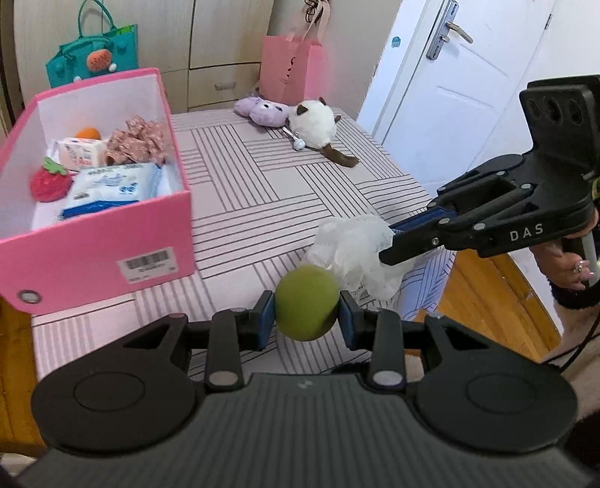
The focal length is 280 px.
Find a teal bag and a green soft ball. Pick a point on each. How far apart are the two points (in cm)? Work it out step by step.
Teal bag: pixel (117, 39), depth ≈ 53.3 cm
Green soft ball: pixel (307, 295), depth ≈ 13.1 cm
Offset across the image ≈ 80.9 cm
Depth offset = 53.3 - 13.1 = 40.2 cm
Distance = √(offset across the image² + depth offset²) = √(80.9² + 40.2²) = 90.3 cm
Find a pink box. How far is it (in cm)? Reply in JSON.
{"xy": [67, 261], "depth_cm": 15.4}
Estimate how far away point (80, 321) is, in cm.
19.0
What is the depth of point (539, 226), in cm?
10.8
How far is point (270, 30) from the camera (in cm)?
99.7
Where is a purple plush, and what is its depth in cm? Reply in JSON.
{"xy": [267, 114], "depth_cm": 43.3}
